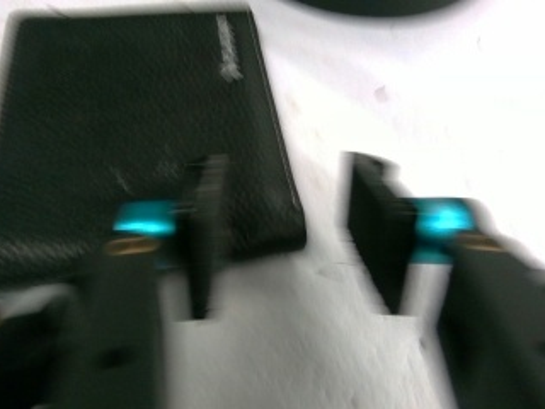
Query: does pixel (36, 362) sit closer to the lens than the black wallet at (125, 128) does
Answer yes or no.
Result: yes
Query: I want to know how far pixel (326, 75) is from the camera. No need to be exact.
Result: Depth: 16 cm.
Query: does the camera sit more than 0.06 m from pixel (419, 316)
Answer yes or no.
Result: yes
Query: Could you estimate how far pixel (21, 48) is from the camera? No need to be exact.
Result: I'd say 13 cm.
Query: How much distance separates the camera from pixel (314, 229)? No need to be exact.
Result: Somewhere near 13 cm.
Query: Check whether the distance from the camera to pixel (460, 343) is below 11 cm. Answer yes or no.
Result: yes
